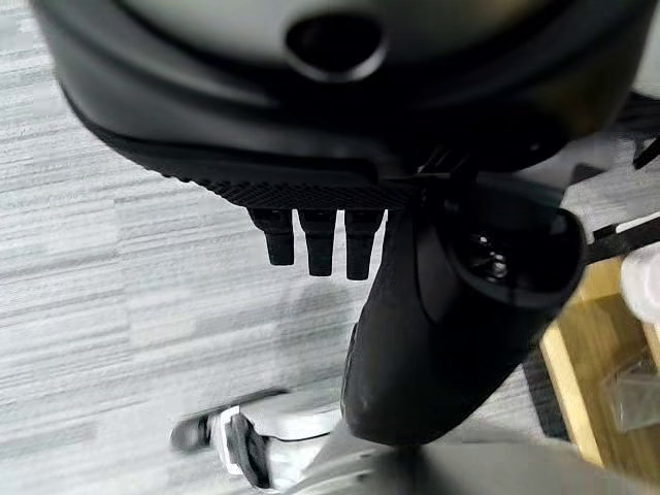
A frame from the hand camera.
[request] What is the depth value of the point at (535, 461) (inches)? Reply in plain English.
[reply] From the lens, the point at (535, 461) is about 3.1 in away.
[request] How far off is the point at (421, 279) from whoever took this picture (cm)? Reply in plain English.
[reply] The camera is separated from the point at (421, 279) by 6.0 cm.
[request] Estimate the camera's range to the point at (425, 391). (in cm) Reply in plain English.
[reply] The distance from the camera to the point at (425, 391) is 7.2 cm.
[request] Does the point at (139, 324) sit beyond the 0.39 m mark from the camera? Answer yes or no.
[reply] Yes
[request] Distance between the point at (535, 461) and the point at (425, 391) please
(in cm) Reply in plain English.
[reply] The 3D distance between the point at (535, 461) and the point at (425, 391) comes to 3.6 cm.
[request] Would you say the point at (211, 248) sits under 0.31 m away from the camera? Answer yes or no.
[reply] No
